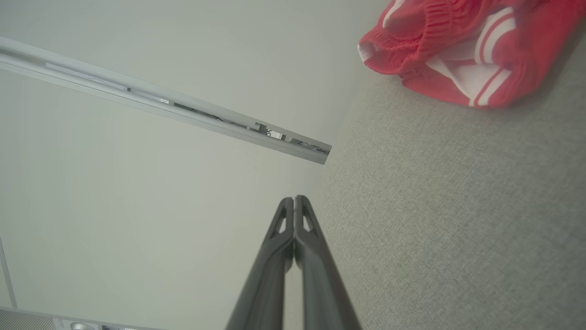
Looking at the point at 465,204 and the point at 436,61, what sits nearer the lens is the point at 465,204.
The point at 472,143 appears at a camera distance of 16 centimeters.
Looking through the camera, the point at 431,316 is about 15 centimeters away.
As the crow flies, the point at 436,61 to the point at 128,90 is 61 centimeters.
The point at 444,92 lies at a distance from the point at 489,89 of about 5 centimeters.
